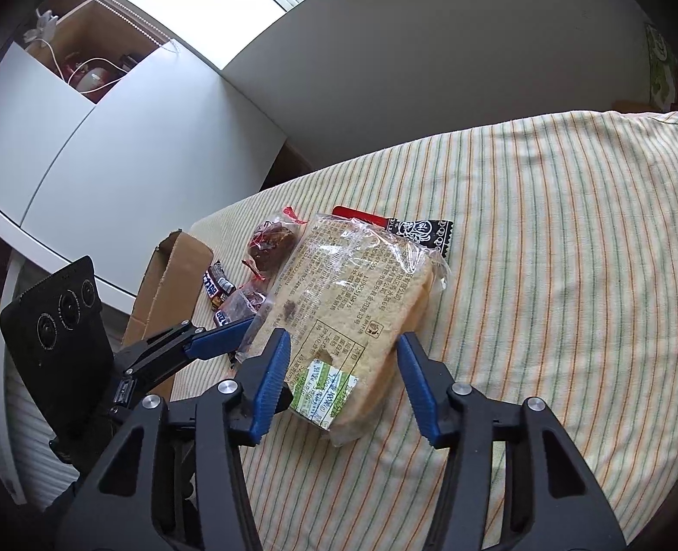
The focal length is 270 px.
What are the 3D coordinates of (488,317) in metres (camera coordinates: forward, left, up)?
(0.125, -0.080, -0.023)

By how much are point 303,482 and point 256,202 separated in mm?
332

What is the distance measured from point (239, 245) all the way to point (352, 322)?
9.74 inches

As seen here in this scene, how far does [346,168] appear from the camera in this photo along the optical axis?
252mm

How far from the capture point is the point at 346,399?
11.2 centimetres

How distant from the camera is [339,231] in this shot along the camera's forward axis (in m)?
0.154

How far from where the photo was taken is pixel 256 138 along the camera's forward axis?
0.681 m

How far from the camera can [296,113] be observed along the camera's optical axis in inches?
26.34

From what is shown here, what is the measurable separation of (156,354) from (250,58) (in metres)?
0.726

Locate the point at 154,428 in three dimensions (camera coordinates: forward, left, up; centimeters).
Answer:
(5.3, 5.2, -4.4)

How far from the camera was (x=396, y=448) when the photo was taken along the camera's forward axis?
0.122 metres

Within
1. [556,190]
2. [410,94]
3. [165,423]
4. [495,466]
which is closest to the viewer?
[165,423]

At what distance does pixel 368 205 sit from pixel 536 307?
151mm

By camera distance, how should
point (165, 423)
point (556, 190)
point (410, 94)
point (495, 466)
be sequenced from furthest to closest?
point (410, 94) > point (556, 190) > point (495, 466) > point (165, 423)

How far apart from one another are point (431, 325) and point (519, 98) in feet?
2.100

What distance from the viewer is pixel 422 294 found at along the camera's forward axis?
124mm

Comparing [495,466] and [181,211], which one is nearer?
[495,466]

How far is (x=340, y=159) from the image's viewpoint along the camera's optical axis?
32.34 inches

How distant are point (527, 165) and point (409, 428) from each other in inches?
7.23

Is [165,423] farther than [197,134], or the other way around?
[197,134]

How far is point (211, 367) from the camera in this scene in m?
0.258

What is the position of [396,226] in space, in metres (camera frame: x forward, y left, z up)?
(0.172, -0.038, 0.032)

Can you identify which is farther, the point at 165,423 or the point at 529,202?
the point at 529,202
